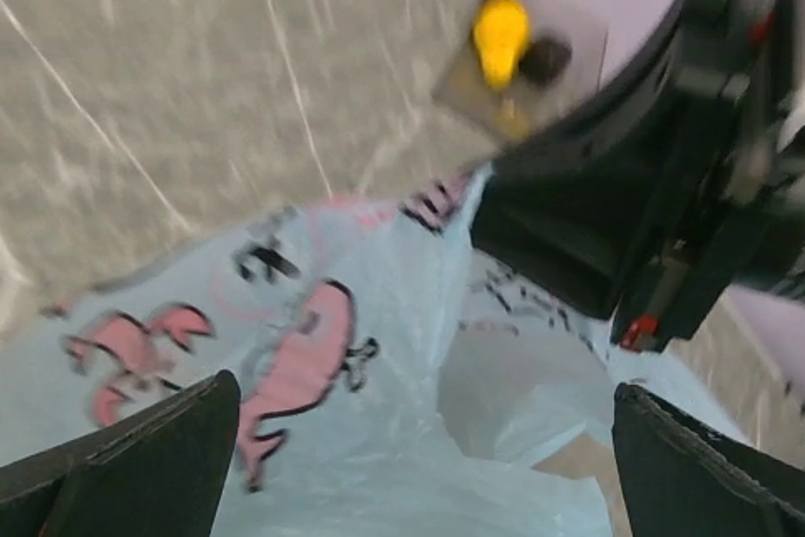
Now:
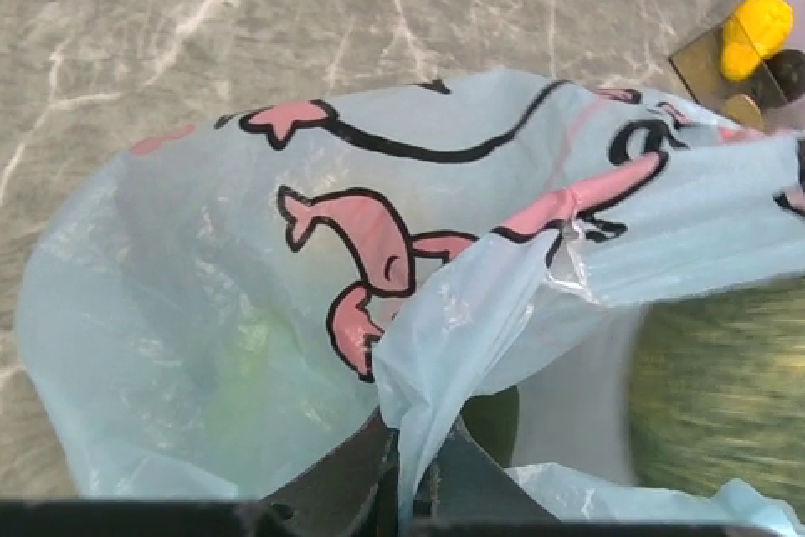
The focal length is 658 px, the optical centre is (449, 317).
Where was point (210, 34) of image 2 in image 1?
[17, 317]
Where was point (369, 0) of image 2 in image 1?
[137, 211]
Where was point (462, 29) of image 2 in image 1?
[229, 187]
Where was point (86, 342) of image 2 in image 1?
out of view
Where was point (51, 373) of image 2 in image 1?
out of view
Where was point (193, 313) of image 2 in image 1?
out of view
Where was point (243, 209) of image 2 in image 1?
hidden
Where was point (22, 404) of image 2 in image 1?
out of view
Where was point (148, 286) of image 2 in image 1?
out of view
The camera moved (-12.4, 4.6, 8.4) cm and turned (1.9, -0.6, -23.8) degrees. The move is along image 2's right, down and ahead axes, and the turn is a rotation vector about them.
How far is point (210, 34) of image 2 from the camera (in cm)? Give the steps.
Same point in image 1: (17, 317)
Lens distortion: small
Without the rotation = (17, 317) rotated by (-1.9, 0.6, 23.8) degrees = (60, 167)
Shift in x = 60 - 210 = -150 px
Pixels from centre = 60 - 449 = -389 px
Depth = (focal length × move right - pixels from centre × move ahead) / shift = (658 × (-12.4) - (-389) × 8.4) / (-150) = (-8159.2 - (-3267.6)) / (-150) = -4891.6 / (-150) = 32.6 cm
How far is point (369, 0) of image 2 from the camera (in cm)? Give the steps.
Same point in image 1: (137, 211)
Lens distortion: small
Without the rotation = (137, 211) rotated by (-1.9, 0.6, 23.8) degrees = (211, 119)
Shift in x = 211 - 369 = -158 px
Pixels from centre = 211 - 449 = -238 px
Depth = (focal length × move right - pixels from centre × move ahead) / shift = (658 × (-12.4) - (-238) × 8.4) / (-158) = (-8159.2 - (-1999.2)) / (-158) = -6160 / (-158) = 39.0 cm
